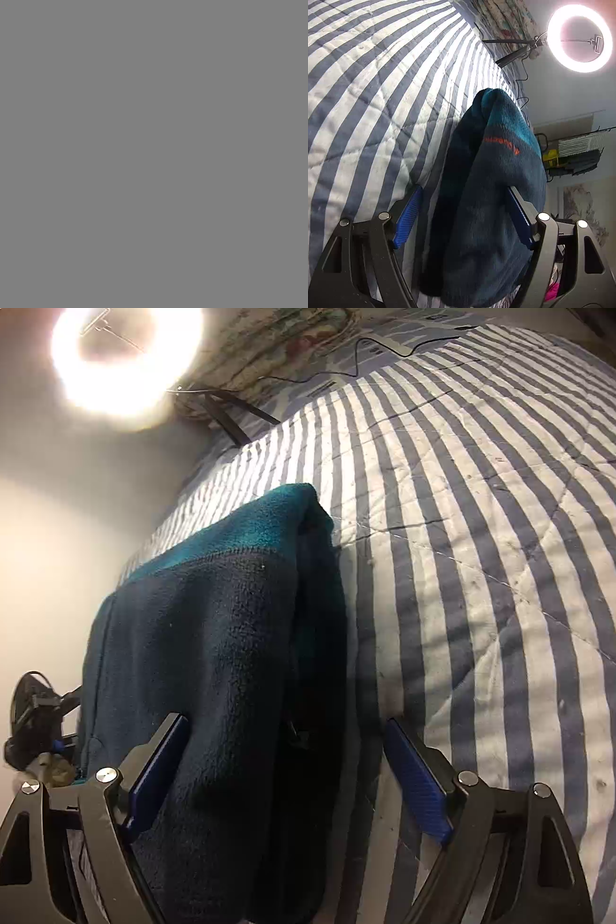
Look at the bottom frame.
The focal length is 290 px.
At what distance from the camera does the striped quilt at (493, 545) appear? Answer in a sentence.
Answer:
The depth is 14.2 cm.
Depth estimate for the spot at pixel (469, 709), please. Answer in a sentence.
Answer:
I'd say 12.1 cm.
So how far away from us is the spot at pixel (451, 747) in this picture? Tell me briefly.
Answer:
Somewhere near 11.9 cm.
